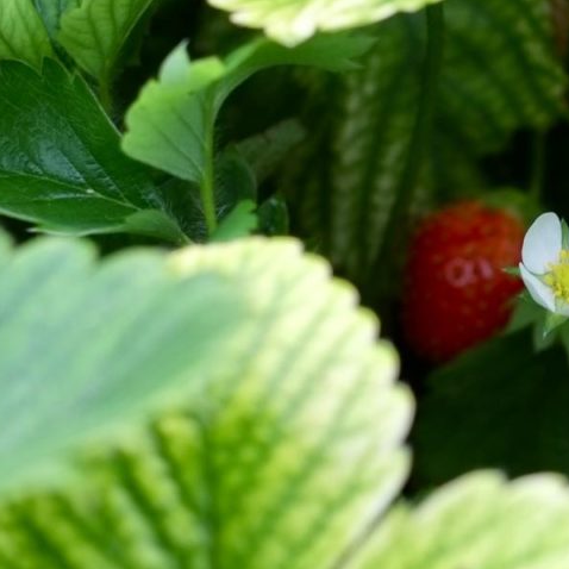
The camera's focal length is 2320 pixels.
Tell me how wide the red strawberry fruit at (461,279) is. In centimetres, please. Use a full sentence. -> The red strawberry fruit at (461,279) has a width of 1.8 centimetres.
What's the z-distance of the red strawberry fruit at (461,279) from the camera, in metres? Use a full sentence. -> Relative to the camera, the red strawberry fruit at (461,279) sits at a depth of 0.370 metres.
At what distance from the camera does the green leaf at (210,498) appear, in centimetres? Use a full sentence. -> Along the camera's viewing axis, the green leaf at (210,498) is 26.0 centimetres out.
